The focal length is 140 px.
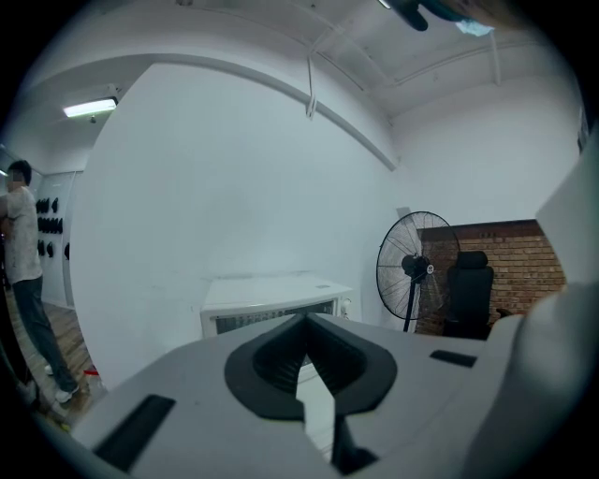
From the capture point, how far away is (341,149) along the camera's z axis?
89.6 centimetres

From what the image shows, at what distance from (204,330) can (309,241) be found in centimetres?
56.3

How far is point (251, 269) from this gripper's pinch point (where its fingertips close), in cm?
48.4

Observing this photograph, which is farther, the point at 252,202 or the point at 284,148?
the point at 284,148

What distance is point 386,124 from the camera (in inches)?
55.40

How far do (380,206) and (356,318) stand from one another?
965 mm

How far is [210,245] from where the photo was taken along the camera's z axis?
463mm

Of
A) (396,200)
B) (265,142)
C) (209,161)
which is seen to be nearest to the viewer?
(209,161)

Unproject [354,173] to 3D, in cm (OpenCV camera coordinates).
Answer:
(39.8, -49.9, 96.1)

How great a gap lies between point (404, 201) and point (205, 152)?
181.2cm

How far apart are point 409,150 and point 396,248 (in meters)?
1.44

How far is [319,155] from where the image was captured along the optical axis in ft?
2.55

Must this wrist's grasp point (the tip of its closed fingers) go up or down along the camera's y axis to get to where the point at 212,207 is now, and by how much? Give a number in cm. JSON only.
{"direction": "up", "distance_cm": 17.7}

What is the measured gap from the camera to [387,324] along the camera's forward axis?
4.023ft

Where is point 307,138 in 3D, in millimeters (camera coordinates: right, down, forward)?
(39, -602, 732)

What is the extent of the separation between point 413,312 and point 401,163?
65.46 inches

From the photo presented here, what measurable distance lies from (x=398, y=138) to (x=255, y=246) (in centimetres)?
221.9

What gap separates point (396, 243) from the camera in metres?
0.88

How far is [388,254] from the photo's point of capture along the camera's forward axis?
2.817 feet

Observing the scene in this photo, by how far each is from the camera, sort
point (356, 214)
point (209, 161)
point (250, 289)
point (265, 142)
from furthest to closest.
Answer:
point (356, 214), point (265, 142), point (209, 161), point (250, 289)

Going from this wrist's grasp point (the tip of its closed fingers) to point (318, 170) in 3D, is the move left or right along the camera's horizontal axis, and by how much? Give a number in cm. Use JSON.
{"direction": "right", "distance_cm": 9.4}

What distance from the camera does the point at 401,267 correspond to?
93.6cm

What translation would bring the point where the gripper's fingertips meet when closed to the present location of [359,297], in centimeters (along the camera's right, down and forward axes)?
(41.4, 35.4, 82.0)

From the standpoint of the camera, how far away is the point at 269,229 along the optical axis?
1.943 ft

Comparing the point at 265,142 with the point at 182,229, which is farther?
the point at 265,142

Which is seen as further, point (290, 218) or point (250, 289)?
point (290, 218)

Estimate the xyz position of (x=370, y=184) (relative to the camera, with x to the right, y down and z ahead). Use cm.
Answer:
(58.6, -47.1, 108.2)
